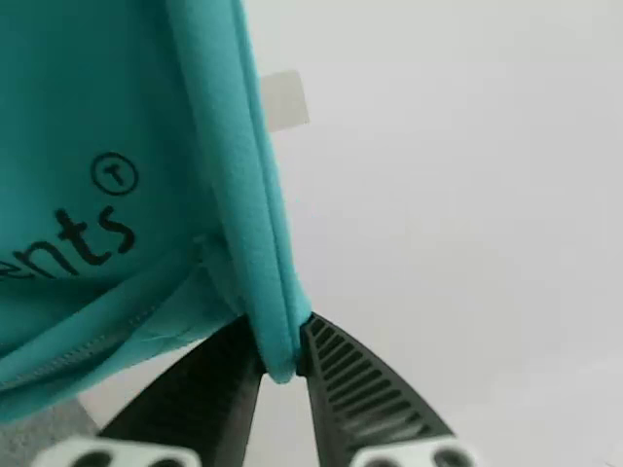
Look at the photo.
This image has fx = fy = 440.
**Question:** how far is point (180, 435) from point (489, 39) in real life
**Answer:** 42.8 centimetres

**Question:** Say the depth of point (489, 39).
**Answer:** 40.4 centimetres

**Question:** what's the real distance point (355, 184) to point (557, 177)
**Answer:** 20.9 centimetres

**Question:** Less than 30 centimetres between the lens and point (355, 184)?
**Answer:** No

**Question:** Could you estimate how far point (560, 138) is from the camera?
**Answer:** 43.9 centimetres

